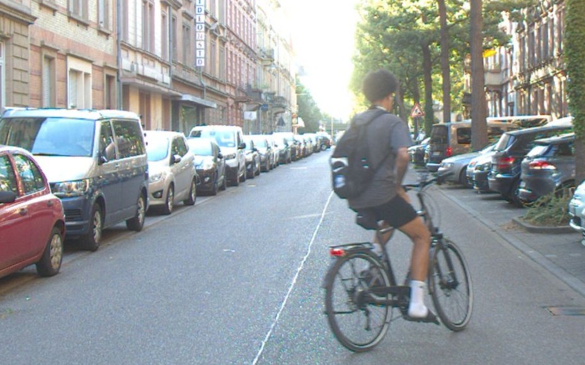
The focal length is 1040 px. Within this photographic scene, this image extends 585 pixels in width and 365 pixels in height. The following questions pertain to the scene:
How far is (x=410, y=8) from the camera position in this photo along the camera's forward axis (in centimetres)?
4731

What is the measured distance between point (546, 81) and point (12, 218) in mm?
51032

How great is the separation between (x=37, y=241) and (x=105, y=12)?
27.9 meters

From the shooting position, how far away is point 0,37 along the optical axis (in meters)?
27.3

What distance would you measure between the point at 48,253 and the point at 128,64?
29884 millimetres

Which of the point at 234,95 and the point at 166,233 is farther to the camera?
the point at 234,95

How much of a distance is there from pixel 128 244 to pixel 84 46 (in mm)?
20786

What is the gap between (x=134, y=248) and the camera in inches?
586

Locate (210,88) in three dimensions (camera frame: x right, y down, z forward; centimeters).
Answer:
(-495, -541, 6285)

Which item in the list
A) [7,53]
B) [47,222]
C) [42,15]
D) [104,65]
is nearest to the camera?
[47,222]

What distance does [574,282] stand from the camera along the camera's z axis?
1096cm

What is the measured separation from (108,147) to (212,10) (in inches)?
2044

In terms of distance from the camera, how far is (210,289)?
10.7 m

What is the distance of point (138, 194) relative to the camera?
17285 mm

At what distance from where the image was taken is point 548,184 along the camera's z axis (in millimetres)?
18659

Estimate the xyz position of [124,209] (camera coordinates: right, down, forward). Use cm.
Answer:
(-262, 39, 1658)

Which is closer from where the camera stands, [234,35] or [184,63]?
[184,63]

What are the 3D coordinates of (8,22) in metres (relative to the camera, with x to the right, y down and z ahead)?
(-7.33, -3.95, 27.23)

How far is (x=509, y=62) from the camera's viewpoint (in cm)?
7229

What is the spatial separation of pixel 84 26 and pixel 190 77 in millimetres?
21784

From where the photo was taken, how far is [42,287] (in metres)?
11.3

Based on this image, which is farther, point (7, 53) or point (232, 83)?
point (232, 83)

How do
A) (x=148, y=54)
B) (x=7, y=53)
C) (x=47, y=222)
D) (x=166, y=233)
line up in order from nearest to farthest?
(x=47, y=222), (x=166, y=233), (x=7, y=53), (x=148, y=54)
